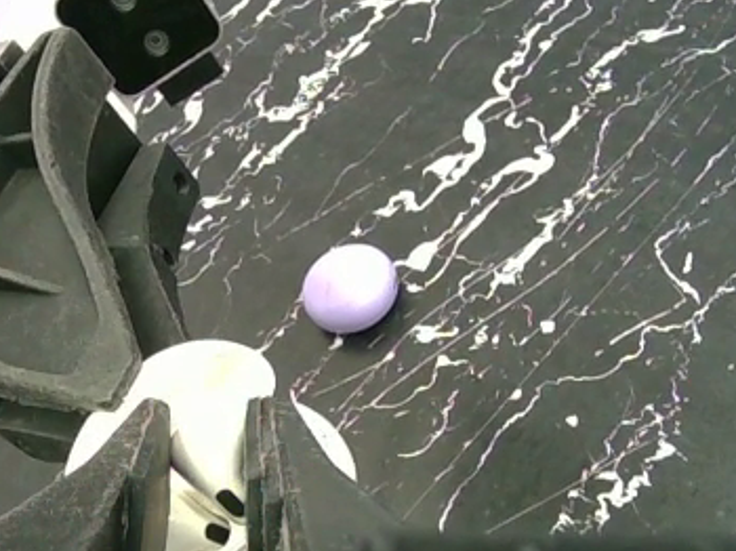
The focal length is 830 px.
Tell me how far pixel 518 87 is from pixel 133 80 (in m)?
0.277

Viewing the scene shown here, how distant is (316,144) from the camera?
1.709 feet

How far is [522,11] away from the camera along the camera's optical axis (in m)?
0.524

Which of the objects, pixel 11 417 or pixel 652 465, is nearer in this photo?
pixel 11 417

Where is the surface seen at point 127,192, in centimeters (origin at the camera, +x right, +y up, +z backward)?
(-6.9, 2.4, -23.2)

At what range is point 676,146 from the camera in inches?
16.62

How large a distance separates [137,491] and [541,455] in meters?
0.277

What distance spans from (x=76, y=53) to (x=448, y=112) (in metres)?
0.304

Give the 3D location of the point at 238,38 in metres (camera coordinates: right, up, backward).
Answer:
(-0.099, 0.180, -0.630)

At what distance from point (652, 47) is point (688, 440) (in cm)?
23.0

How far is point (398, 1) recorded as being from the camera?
22.90 inches

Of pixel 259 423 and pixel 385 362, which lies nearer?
pixel 259 423

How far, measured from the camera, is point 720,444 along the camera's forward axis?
328 millimetres

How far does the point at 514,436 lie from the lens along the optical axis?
358 mm

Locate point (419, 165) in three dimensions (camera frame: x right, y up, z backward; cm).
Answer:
(2.7, 6.2, -47.7)

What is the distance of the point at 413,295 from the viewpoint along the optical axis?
0.422 metres

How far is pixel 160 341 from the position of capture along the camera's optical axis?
0.602ft

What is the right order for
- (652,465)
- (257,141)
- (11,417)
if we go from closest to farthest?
(11,417)
(652,465)
(257,141)

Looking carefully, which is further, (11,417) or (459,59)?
(459,59)

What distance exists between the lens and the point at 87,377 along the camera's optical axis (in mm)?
153

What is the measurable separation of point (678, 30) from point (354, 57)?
19.6 centimetres

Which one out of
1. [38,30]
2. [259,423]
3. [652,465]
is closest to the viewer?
[259,423]

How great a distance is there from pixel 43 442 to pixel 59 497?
116mm
